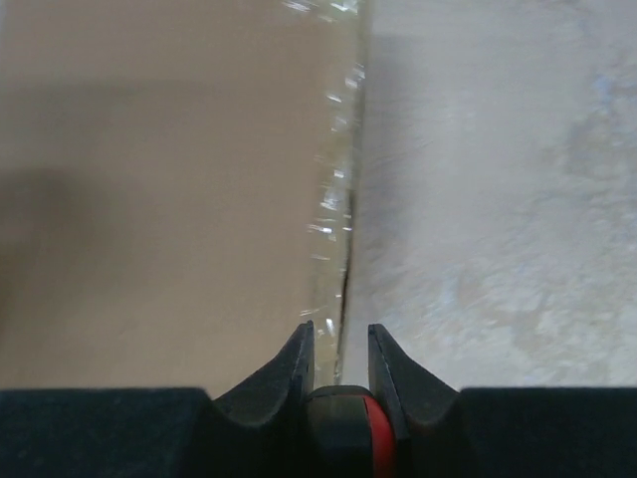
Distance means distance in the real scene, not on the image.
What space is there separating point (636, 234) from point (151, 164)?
32.2 cm

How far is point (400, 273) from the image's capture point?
285 millimetres

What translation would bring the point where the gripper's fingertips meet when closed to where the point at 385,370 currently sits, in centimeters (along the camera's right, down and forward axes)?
(0.6, 0.0, -5.5)

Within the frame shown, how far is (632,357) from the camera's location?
0.285 m

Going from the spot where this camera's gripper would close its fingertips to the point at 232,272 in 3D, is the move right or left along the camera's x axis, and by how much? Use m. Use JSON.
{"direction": "left", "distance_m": 0.057}

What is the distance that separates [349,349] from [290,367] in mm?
196

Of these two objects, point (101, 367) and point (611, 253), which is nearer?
point (101, 367)

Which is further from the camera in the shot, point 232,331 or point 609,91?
point 609,91

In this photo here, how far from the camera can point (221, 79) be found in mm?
247

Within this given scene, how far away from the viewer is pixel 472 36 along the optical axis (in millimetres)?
289

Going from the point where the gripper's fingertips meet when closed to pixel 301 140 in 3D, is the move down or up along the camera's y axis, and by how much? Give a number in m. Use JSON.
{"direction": "up", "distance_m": 0.084}

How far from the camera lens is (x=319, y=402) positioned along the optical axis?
91 mm

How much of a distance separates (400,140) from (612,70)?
6.37 inches

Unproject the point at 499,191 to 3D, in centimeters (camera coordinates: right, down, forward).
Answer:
(12.3, -3.2, 28.7)

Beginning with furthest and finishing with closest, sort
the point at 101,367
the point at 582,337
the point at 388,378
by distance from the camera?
the point at 582,337, the point at 101,367, the point at 388,378

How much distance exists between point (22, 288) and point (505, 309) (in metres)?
0.290

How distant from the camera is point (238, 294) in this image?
0.247 metres

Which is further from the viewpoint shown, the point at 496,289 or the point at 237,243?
the point at 496,289

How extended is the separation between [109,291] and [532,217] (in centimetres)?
26.8

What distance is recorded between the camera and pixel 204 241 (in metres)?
0.248

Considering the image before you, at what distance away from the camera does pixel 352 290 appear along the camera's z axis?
0.284 metres

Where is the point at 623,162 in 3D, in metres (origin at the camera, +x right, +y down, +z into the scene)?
(0.215, -0.054, 0.288)

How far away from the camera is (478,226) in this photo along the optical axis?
0.938ft

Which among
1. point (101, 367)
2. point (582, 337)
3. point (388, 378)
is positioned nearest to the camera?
point (388, 378)

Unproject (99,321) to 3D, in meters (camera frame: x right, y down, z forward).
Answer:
(-0.119, 0.045, 0.242)

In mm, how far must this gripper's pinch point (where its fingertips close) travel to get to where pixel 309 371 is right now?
56
